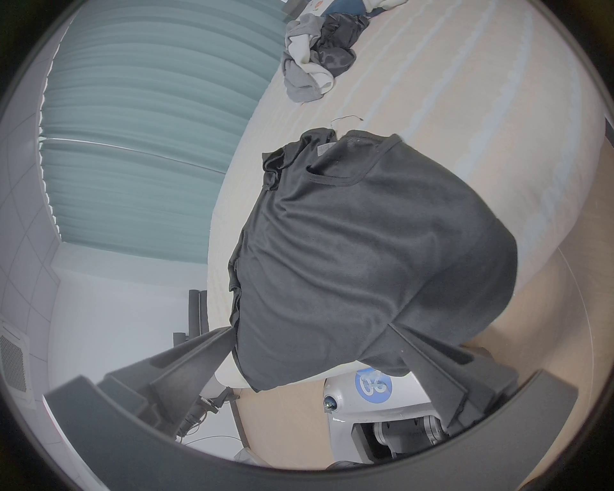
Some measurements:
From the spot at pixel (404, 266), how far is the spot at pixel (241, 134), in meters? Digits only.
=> 1.755
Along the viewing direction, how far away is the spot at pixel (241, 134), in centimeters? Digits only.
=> 133.0
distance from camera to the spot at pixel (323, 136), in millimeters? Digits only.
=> 243
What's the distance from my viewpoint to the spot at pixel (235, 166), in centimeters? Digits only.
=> 95.5
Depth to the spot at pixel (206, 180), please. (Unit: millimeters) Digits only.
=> 1543
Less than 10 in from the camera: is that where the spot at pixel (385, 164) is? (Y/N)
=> Y
